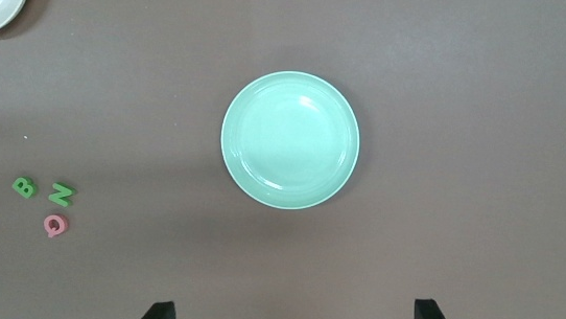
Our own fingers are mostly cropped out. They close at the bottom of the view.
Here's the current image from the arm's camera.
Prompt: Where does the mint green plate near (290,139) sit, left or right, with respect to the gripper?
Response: left

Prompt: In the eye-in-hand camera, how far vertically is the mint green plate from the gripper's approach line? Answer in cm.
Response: 4.0 up

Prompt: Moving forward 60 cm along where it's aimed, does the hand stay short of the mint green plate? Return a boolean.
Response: False

